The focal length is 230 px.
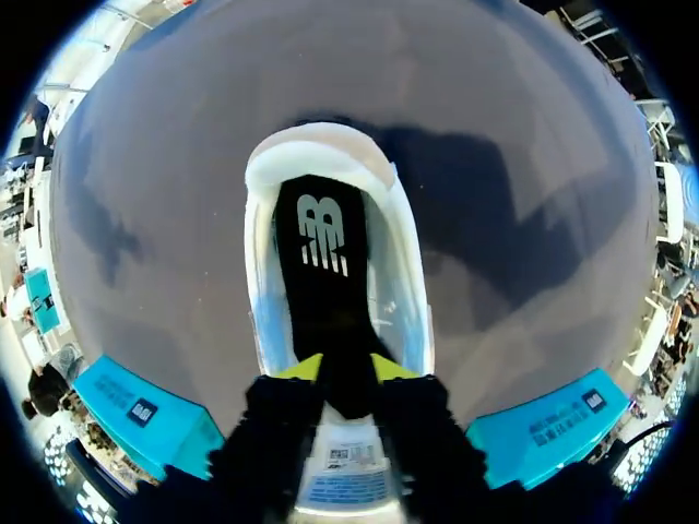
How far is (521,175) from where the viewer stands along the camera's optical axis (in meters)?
0.16

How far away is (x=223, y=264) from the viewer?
0.20 metres

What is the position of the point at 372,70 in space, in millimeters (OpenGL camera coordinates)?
(21, 168, -143)

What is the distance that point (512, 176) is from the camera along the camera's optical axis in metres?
0.16

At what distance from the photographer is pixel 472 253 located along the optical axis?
0.600 ft

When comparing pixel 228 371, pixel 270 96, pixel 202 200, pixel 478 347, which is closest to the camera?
pixel 270 96

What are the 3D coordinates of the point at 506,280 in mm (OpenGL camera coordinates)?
(155, -12, -188)

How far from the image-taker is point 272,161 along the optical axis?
0.06 metres

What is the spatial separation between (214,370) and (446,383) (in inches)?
11.11

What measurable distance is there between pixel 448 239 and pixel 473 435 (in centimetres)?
28.3

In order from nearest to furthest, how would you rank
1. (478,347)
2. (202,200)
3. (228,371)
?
(202,200) < (478,347) < (228,371)

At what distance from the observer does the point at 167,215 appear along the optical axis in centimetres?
18.5

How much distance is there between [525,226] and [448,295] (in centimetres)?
10.6

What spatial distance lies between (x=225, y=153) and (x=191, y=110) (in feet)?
0.26

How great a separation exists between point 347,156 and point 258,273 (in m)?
0.07

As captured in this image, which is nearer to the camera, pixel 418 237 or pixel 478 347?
pixel 418 237

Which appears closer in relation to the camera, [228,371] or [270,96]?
[270,96]

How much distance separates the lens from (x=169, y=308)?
0.707 feet

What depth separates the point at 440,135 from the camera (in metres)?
0.16

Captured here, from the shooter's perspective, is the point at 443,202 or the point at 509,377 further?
the point at 509,377

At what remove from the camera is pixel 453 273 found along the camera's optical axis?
18.9cm

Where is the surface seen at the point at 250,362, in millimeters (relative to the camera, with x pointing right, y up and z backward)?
(-109, -107, -227)

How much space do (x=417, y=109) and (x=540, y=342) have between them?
29.9 centimetres
